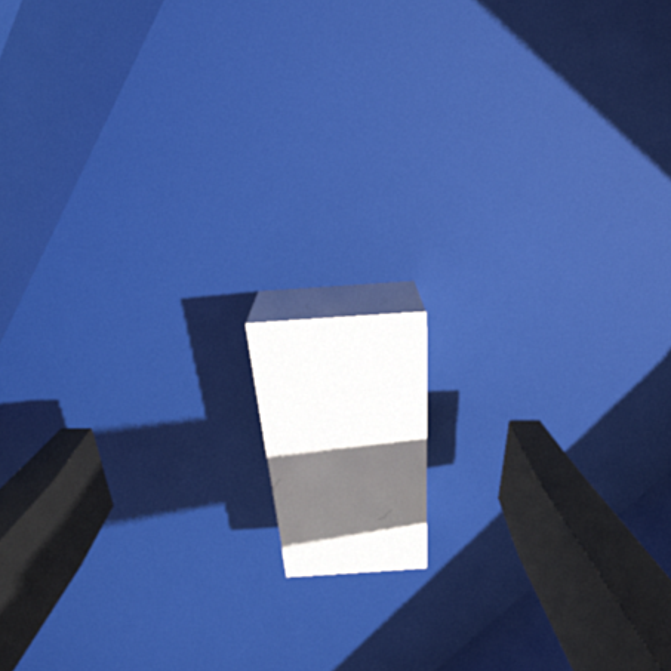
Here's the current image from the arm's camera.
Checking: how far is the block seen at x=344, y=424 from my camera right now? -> The camera is 4.1 in from the block seen at x=344, y=424.
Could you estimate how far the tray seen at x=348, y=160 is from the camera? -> Depth: 3.9 in.
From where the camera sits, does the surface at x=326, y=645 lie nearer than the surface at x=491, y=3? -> nope
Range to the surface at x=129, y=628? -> That's 6.0 in.
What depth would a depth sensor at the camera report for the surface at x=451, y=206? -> Its depth is about 4.0 in.
